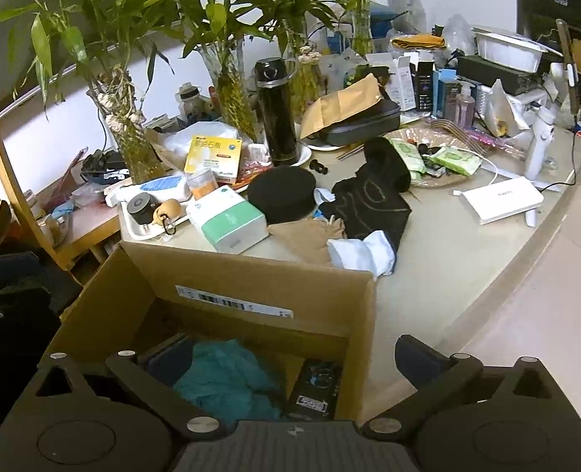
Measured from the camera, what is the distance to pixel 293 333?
11.82 inches

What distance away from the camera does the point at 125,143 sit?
1.979ft

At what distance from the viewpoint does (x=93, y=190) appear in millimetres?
764

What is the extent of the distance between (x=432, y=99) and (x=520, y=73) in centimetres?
29.1

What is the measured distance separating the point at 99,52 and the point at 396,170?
60.4cm

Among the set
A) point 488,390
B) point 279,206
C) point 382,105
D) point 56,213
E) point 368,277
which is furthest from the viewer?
point 56,213

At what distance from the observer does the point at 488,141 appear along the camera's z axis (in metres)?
0.620

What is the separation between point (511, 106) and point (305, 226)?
0.588 m

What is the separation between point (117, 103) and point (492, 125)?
88.6 centimetres

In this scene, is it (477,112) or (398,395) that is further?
(477,112)

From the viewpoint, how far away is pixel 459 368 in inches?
2.94

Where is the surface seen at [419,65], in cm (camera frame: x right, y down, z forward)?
(34.8, -48.0, 71.2)

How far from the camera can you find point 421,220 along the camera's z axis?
0.500 m

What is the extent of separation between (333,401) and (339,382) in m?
0.021

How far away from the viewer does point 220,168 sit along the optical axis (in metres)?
0.624

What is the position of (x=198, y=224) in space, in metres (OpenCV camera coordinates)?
(-0.153, -0.020, 0.503)

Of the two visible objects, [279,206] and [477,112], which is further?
[477,112]

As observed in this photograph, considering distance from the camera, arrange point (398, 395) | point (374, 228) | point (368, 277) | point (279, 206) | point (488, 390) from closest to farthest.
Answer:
point (488, 390), point (368, 277), point (398, 395), point (374, 228), point (279, 206)

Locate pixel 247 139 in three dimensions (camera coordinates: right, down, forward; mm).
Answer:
(-99, -222, 686)

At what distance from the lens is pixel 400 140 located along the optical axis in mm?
622

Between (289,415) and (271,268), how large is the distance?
157 mm

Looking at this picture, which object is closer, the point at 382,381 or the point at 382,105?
the point at 382,381

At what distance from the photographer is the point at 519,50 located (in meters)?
0.575
